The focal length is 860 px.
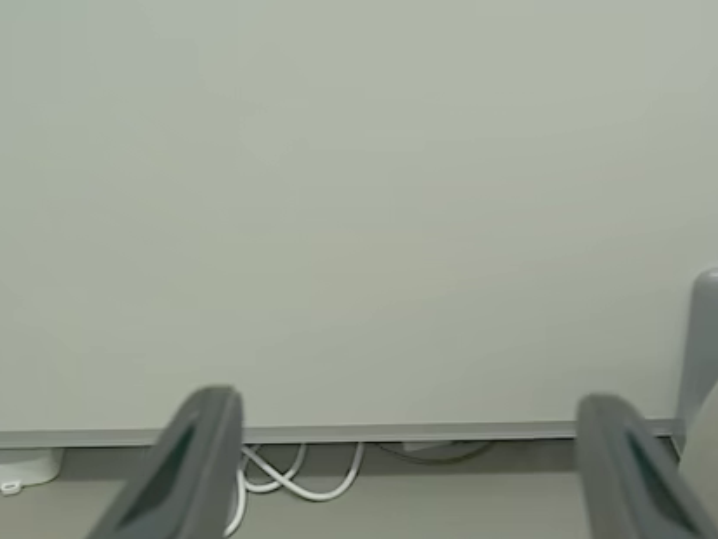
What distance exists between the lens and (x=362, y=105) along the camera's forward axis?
69.3 centimetres

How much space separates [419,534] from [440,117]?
388 millimetres

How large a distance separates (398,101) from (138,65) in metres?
0.20

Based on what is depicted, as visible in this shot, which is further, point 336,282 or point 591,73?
point 336,282

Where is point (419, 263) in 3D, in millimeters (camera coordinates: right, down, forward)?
(52, -5, 748)

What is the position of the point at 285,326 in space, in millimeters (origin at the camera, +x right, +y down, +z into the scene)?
(-68, 53, 788)

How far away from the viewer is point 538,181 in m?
0.71

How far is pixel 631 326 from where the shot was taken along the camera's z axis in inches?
29.86

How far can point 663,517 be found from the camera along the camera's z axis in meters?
0.08

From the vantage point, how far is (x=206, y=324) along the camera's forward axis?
2.604 feet

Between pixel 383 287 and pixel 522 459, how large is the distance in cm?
26.8

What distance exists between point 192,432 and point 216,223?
663 mm

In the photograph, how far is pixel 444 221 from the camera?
730 mm

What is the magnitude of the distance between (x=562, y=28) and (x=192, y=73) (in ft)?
0.95

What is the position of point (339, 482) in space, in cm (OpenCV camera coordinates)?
(-2.2, 22.2, 87.0)

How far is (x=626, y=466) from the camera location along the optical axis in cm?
8.5

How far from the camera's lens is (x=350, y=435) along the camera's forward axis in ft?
2.74

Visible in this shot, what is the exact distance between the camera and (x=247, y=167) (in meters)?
0.72

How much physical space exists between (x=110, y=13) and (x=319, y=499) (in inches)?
18.97
